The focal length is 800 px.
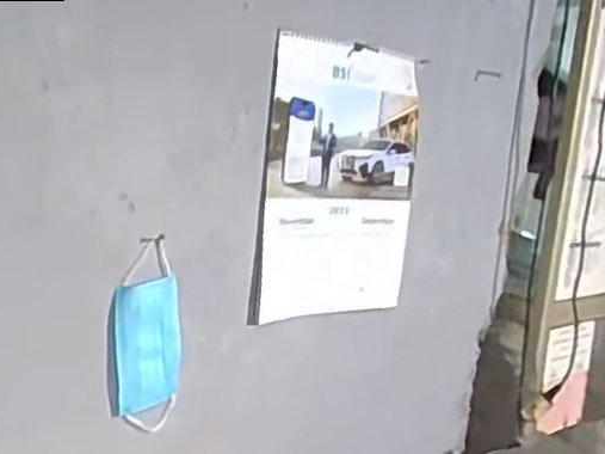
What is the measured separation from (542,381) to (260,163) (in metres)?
0.864

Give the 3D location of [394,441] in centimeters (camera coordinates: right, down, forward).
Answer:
(18.8, 43.9, 163.2)

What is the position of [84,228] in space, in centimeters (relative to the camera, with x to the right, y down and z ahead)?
(-26.6, 0.2, 98.8)

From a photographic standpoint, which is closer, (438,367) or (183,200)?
(183,200)

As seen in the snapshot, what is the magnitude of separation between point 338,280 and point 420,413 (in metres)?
0.505

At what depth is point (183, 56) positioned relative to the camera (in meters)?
1.020

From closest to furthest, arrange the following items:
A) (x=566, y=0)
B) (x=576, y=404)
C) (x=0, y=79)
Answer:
(x=0, y=79) → (x=566, y=0) → (x=576, y=404)

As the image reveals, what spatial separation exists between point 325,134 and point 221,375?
0.394 metres

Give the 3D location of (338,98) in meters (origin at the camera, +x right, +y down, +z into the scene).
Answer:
(0.055, -0.196, 1.217)

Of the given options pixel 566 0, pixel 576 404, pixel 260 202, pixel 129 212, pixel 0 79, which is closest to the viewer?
pixel 0 79

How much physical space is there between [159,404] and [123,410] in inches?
2.12

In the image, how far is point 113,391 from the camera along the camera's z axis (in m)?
1.046

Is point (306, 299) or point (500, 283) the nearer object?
point (306, 299)

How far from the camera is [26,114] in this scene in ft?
2.985

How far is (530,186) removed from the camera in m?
1.618

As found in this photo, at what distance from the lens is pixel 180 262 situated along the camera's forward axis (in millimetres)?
1092

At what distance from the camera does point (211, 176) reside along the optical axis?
109.5cm

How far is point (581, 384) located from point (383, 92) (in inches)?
35.38

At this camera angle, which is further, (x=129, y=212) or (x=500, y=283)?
(x=500, y=283)

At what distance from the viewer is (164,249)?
3.483 ft

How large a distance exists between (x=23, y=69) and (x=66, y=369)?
36.3cm

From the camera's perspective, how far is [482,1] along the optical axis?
143.6 centimetres

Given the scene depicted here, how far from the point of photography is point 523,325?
1.648 meters
